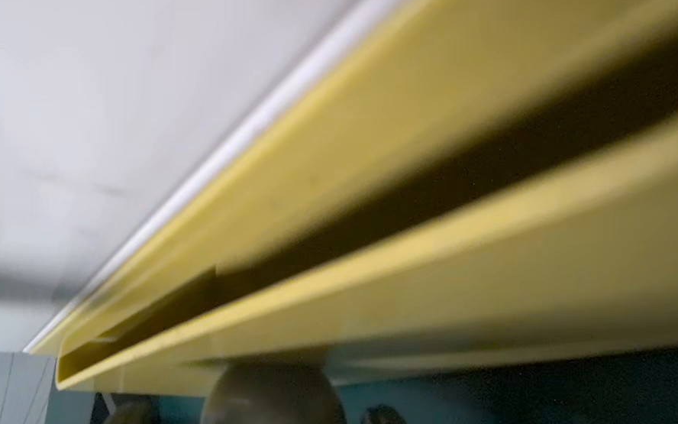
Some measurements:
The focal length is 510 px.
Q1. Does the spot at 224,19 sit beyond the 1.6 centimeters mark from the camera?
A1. Yes.

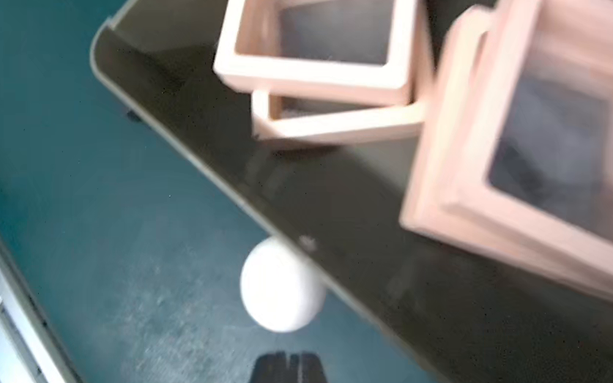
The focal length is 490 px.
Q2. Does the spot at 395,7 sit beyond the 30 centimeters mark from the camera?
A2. No.

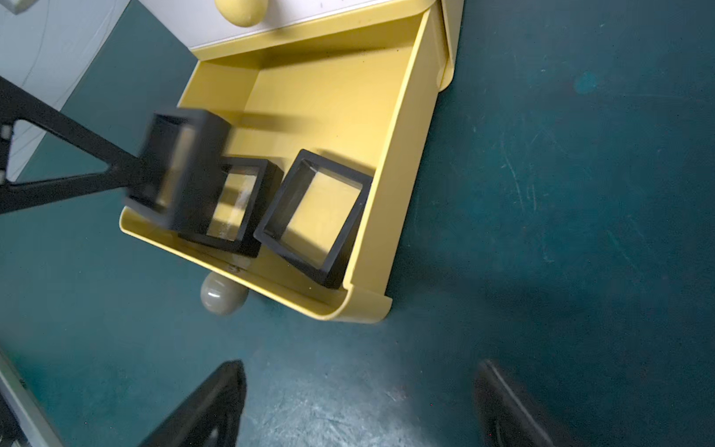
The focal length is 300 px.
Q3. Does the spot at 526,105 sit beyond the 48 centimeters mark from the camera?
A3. No.

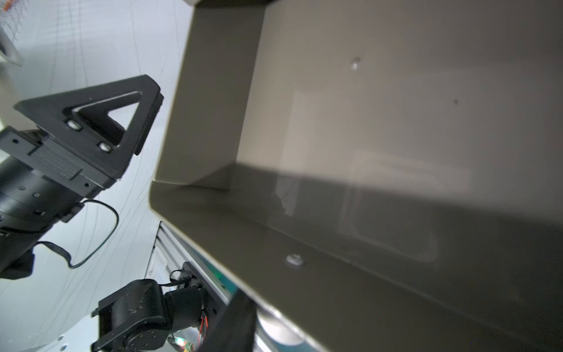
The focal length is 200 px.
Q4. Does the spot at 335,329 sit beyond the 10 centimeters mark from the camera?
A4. No.

